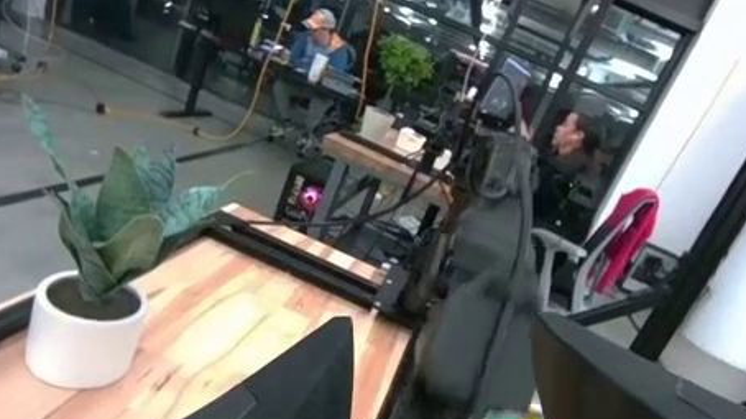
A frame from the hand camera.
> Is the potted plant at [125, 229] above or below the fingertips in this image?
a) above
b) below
a
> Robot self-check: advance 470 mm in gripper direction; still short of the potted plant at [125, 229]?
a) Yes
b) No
b
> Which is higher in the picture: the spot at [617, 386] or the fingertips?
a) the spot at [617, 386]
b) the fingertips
b
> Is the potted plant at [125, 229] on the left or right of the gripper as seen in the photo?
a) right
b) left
b
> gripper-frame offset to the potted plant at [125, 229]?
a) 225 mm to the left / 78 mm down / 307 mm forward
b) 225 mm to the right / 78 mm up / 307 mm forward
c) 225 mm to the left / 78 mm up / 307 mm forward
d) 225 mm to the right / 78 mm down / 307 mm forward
a
